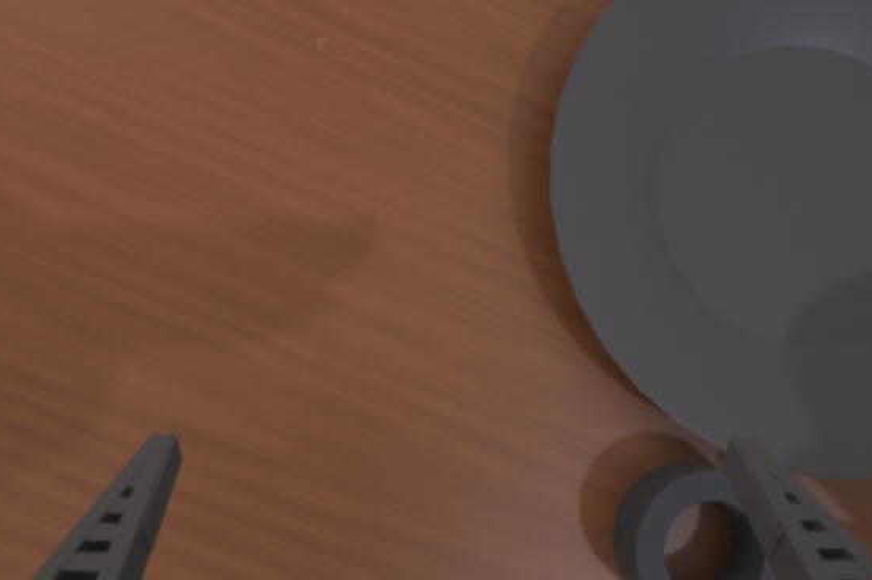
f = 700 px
Input: I need the approach-axis distance from the fingertips to the roll of tape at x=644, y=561. Use centimeters.
Output: Roughly 3.6 cm
Input: Would the hand remain short of the plate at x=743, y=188 following a 20 cm forward move along its axis?
Output: No
Input: whats the distance to the surface at x=822, y=123 from the gripper fingers
Use centimeters.
Output: Roughly 20.4 cm
Input: Compute the lateral displacement of the plate from the center of the fingertips. Use centimeters.
Output: Right 11.0 cm
